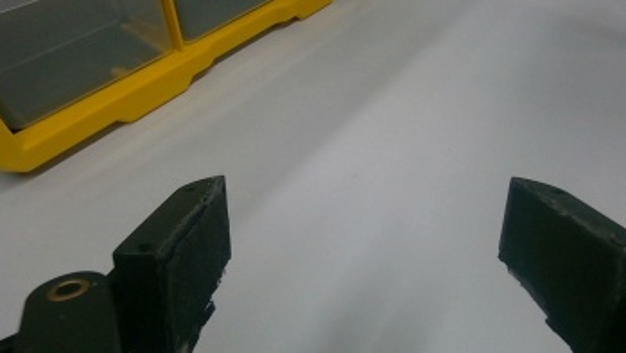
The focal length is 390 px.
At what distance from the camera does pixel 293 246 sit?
8.62 inches

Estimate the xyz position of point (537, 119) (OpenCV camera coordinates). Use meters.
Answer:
(0.176, -0.045, 0.296)

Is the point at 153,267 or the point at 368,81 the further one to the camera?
the point at 368,81

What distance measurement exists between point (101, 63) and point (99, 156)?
0.059 m

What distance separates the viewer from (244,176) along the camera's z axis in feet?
0.821

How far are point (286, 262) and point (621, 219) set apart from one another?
0.697 ft

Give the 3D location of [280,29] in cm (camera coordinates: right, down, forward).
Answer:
(-3.0, -13.7, 36.4)

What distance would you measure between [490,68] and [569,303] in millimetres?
319

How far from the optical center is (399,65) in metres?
0.336

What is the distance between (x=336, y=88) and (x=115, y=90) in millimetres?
157

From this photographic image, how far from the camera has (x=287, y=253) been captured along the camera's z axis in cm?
21.6

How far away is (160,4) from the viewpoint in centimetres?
26.4

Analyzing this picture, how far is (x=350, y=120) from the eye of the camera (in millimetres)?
287

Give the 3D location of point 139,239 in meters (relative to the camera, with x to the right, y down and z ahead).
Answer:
(-0.032, 0.012, 0.074)

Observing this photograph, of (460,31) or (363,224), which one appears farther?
(460,31)

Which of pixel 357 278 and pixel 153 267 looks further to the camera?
pixel 357 278

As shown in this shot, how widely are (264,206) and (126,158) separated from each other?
9.8 cm

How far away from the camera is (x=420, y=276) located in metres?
0.208

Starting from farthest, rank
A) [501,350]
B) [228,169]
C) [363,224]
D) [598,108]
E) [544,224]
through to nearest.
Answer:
[598,108] → [228,169] → [363,224] → [501,350] → [544,224]

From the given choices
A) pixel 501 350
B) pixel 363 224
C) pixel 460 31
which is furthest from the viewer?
pixel 460 31

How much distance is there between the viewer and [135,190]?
240mm

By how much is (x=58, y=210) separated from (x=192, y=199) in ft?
0.610

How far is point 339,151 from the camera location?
0.267 metres
